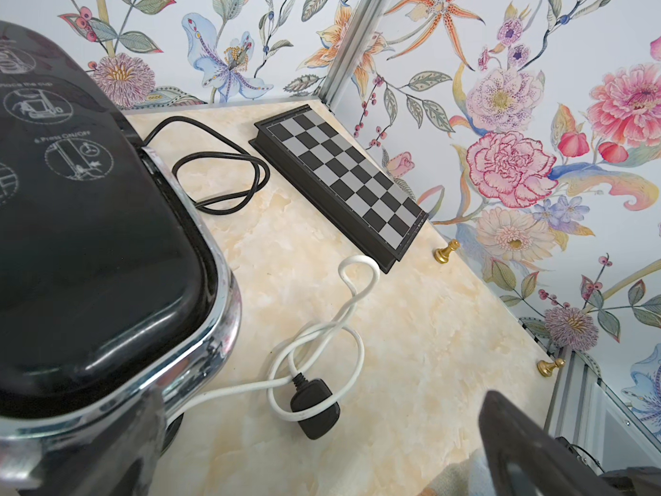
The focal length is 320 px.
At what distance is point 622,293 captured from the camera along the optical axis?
571 mm

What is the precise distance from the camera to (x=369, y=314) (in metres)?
0.466

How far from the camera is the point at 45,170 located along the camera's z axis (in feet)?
0.378

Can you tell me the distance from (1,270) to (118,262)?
0.031 meters

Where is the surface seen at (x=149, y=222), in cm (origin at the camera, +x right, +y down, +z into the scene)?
(-7.2, -1.0, 12.7)

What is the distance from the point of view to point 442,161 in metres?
0.689

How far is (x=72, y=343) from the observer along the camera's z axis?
0.099m

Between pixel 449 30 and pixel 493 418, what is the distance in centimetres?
68.7

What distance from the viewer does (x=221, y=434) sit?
307mm

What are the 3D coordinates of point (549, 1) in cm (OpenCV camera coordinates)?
(34.7, -36.6, 49.5)

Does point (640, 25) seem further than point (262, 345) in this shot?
Yes

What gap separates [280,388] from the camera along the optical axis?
1.164ft

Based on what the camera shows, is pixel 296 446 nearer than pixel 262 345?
Yes

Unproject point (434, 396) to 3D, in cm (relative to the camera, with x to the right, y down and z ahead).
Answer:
(13.8, 18.3, 44.1)

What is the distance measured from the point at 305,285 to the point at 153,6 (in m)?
0.401

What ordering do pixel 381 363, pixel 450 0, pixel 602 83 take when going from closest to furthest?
pixel 381 363 < pixel 602 83 < pixel 450 0

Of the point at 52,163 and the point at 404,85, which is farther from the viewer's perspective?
the point at 404,85

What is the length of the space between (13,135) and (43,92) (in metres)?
0.029

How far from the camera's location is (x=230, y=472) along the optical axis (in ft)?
0.970

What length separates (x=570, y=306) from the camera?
0.629 metres

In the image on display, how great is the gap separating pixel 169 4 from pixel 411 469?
2.043 ft

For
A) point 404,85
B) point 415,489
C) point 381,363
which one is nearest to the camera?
point 415,489

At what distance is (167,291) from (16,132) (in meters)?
0.081
